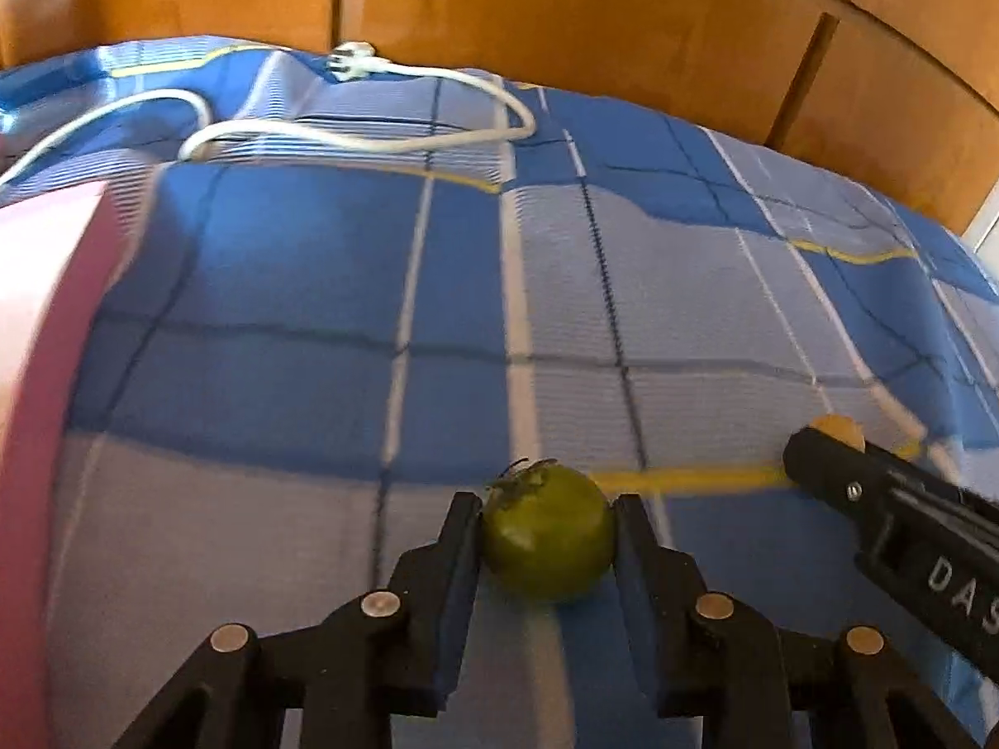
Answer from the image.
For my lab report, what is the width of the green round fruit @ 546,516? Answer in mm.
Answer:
28mm
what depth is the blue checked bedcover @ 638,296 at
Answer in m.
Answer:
0.206m
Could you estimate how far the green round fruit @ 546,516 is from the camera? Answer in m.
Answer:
0.102m
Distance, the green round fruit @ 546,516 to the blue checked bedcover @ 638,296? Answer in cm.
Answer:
12.7cm
